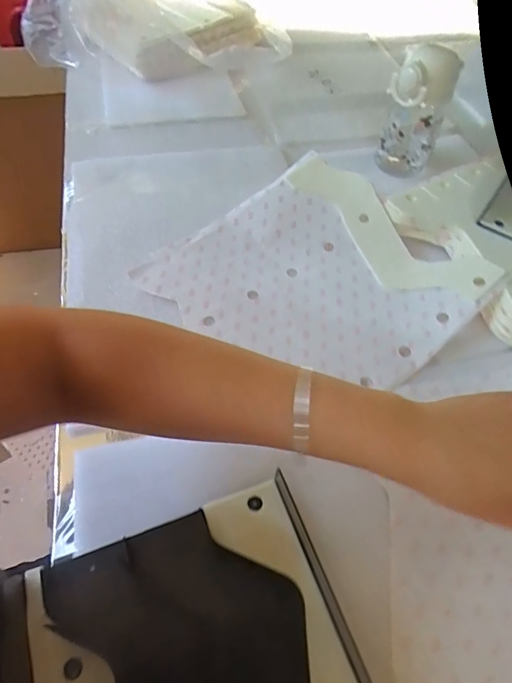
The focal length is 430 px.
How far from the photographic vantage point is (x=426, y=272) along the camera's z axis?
45.8 centimetres

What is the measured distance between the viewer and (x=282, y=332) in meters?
0.429

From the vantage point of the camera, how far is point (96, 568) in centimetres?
30.0

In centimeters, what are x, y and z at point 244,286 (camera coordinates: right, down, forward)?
(-1.2, -5.7, 45.5)

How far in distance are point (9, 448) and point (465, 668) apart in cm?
106.7

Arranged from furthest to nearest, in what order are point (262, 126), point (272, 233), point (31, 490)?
point (31, 490), point (262, 126), point (272, 233)

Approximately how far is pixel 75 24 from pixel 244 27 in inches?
11.20

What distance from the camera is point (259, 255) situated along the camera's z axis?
483 millimetres

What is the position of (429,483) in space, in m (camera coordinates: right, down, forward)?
(0.091, 0.075, 0.228)

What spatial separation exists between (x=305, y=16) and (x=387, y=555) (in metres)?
1.194

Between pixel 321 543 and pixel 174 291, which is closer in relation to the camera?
pixel 321 543

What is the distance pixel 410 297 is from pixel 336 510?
0.233 m

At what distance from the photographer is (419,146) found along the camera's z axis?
21.58 inches

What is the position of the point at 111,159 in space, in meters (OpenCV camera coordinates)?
(-0.191, -0.240, 0.573)

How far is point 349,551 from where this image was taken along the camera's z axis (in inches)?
12.43

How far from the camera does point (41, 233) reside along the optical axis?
4.682 feet

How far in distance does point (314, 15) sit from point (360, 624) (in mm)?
1260

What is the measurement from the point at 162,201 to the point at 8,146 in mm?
823

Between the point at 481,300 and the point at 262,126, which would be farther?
the point at 262,126

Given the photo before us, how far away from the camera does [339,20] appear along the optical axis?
113.8 cm

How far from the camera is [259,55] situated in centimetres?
71.9

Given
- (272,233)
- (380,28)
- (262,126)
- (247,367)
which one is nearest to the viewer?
(247,367)
